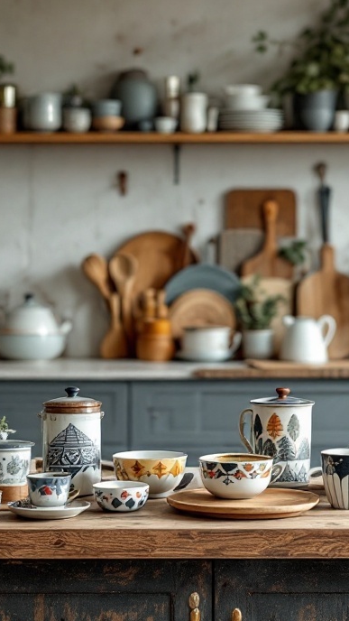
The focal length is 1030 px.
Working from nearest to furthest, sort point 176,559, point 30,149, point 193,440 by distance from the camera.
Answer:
point 176,559
point 193,440
point 30,149

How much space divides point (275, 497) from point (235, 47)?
330 centimetres

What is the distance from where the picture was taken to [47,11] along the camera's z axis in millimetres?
4890

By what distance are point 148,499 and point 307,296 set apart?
9.44ft

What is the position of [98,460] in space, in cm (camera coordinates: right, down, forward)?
(-15, 30, 209)

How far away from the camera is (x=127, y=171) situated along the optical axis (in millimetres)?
4922

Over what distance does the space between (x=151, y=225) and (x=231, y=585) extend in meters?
3.18

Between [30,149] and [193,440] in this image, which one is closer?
[193,440]

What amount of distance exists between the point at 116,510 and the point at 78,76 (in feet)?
11.0

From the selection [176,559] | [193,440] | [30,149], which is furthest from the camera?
[30,149]

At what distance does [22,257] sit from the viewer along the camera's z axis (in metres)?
4.95

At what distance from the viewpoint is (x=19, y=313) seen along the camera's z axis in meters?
4.68

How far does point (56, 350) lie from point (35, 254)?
0.52 m

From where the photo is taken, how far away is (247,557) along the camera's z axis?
179 cm

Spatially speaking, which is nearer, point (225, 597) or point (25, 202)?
point (225, 597)

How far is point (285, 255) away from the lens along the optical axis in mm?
4858

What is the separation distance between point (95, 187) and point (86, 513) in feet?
10.3

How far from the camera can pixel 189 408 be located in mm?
4194

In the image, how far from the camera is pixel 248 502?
6.38 ft

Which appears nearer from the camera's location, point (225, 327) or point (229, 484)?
point (229, 484)

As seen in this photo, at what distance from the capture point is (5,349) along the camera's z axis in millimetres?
4696

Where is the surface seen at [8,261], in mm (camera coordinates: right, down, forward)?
(-794, -235, 4948)

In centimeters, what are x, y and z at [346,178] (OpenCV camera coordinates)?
(82, -63, 488)
